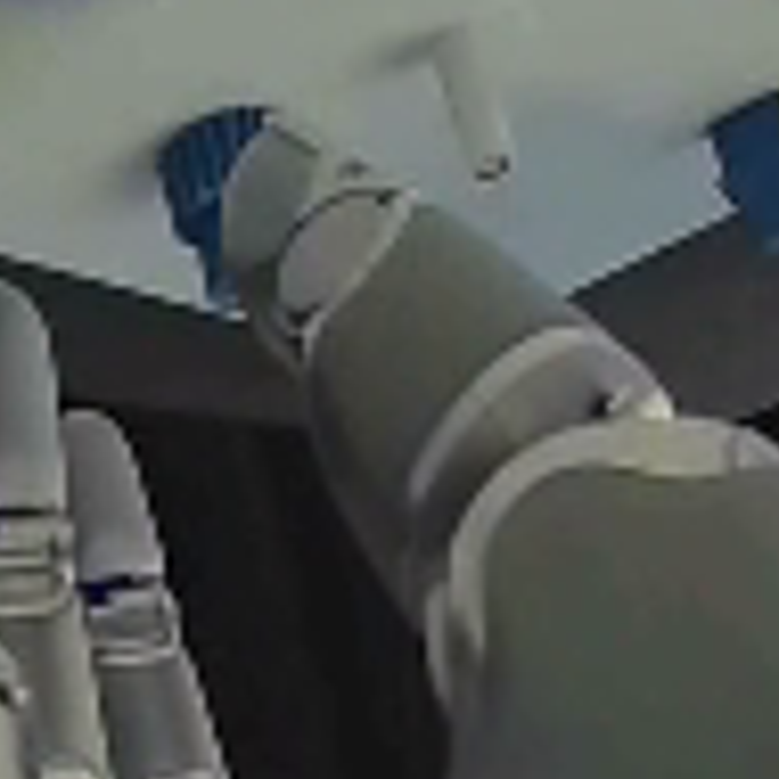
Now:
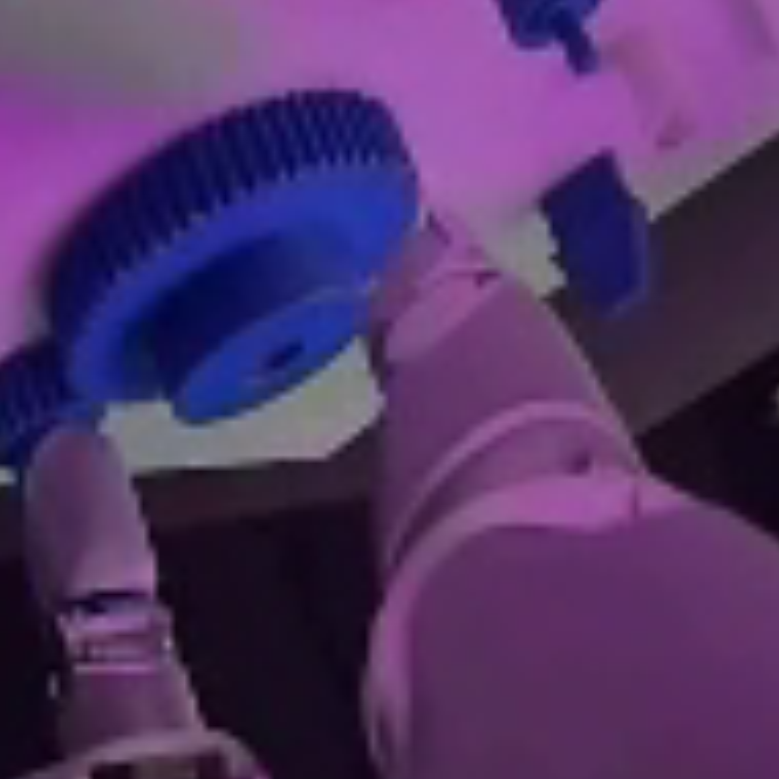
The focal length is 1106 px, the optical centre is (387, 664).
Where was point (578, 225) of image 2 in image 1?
[748, 156]
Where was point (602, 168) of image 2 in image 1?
[776, 105]
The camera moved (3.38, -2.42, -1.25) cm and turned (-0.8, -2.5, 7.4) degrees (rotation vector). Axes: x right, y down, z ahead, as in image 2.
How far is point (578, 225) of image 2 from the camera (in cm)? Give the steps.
In image 1: (748, 156)
Lens distortion: too large to triangulate
Depth by eye ≈ 22.2 cm
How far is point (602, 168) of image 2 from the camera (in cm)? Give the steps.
In image 1: (776, 105)
Lens distortion: too large to triangulate
Depth by eye ≈ 21.9 cm
